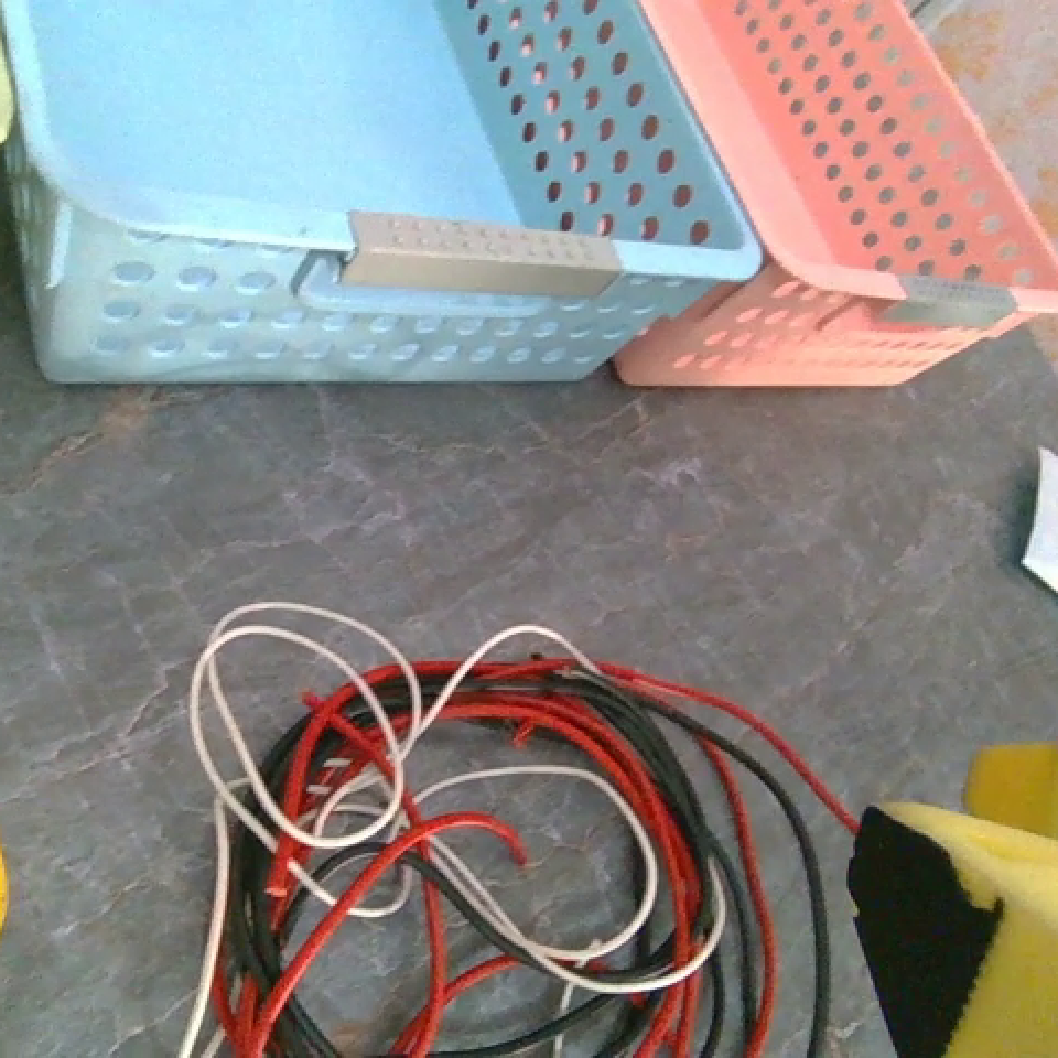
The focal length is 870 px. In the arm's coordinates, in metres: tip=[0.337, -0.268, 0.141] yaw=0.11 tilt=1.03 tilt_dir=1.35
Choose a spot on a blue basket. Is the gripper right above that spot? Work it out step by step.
Blue basket: at (340, 188)
Going straight down, the gripper lands at: (159, 928)
Gap right in the picture ≈ 0.030 m
Gap up in the picture ≈ 0.242 m
Picture right, in the arm's axes = (cos(yaw), sin(yaw)) = (cos(0.11), sin(0.11)) = (0.994, 0.110)
Picture up, in the arm's axes = (-sin(yaw), cos(yaw)) = (-0.110, 0.994)
Move = gap right × picture right + gap up × picture up = 0.030 × (0.994, 0.110) + 0.242 × (-0.110, 0.994) = (0.003, 0.244) m
Target = tip + move = (0.337, -0.268) + (0.003, 0.244) = (0.340, -0.024) m
Length of the move = √(0.003² + 0.244²) = 0.244 m
Lined up (within 0.02 m)? 0.244 ≥ 0.02, so no
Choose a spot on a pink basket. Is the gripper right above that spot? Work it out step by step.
Pink basket: at (909, 247)
Going straight down, the gripper lands at: (159, 928)
Gap right in the picture ≈ 0.312 m
Gap up in the picture ≈ 0.308 m
Picture right, in the arm's axes = (cos(yaw), sin(yaw)) = (cos(0.11), sin(0.11)) = (0.994, 0.110)
Picture up, in the arm's axes = (-sin(yaw), cos(yaw)) = (-0.110, 0.994)
Move = gap right × picture right + gap up × picture up = 0.312 × (0.994, 0.110) + 0.308 × (-0.110, 0.994) = (0.276, 0.340) m
Target = tip + move = (0.337, -0.268) + (0.276, 0.340) = (0.613, 0.072) m
Length of the move = √(0.276² + 0.340²) = 0.438 m
Lined up (within 0.02 m)? 0.438 ≥ 0.02, so no
